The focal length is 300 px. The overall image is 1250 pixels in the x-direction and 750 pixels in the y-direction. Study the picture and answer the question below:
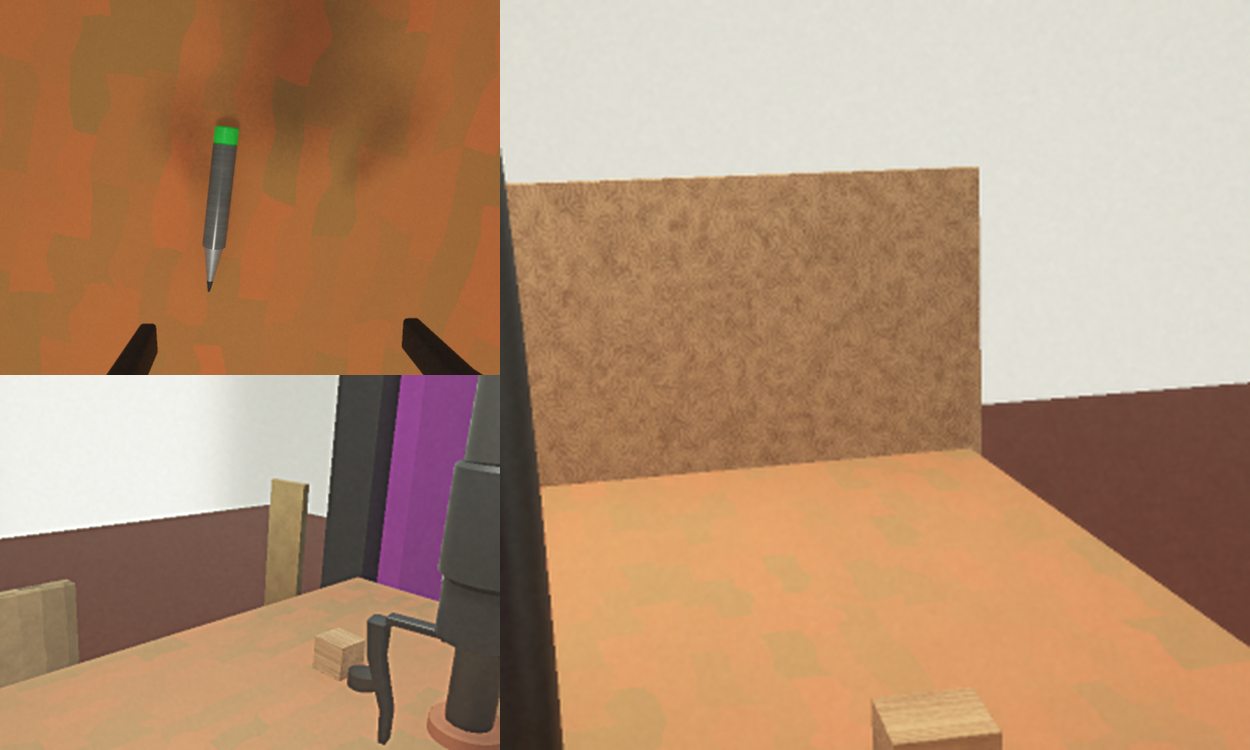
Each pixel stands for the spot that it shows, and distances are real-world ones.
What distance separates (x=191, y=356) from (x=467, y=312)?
23.5cm

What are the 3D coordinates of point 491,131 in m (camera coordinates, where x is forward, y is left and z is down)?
(0.228, -0.186, -0.043)

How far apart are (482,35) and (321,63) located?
12.0 centimetres

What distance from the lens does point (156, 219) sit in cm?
23.6

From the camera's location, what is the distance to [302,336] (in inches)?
9.87

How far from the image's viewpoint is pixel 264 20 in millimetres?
216

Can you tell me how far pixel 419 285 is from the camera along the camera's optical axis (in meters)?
0.245

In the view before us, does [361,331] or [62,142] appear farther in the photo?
[361,331]

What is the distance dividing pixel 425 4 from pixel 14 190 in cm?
34.3

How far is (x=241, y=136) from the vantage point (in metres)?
0.228

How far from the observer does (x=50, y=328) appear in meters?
0.249

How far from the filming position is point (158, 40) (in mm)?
218

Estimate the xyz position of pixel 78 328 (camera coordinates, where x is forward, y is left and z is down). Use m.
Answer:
(0.249, 0.144, 0.119)

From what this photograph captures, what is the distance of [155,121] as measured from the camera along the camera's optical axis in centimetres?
22.6

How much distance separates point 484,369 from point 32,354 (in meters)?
0.387

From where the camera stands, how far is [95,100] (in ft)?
0.733

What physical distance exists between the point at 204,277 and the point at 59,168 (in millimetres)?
143

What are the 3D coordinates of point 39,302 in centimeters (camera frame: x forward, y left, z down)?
(24.5, 17.5, 9.6)

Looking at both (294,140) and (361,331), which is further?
(361,331)

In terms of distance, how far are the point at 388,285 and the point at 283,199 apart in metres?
0.113
